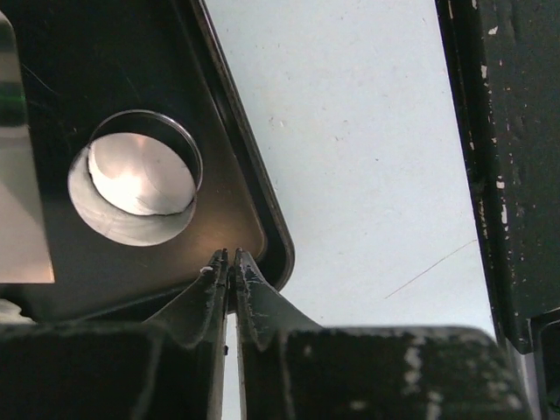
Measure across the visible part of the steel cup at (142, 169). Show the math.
Physical size: about 7.6 cm
Opposite edges: (108, 238), (169, 117)
Apparent size = sqrt((169 - 108)^2 + (238 - 117)^2) = 136 px
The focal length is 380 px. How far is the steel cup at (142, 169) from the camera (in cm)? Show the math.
Distance = focal length * physical size / apparent size = 380 * 7.6 / 136 = 21.2 cm
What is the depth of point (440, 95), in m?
0.215
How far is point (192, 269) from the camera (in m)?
0.267
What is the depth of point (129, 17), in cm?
19.1
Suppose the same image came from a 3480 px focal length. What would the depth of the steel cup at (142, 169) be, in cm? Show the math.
Distance = focal length * physical size / apparent size = 3480 * 7.6 / 136 = 194.5 cm
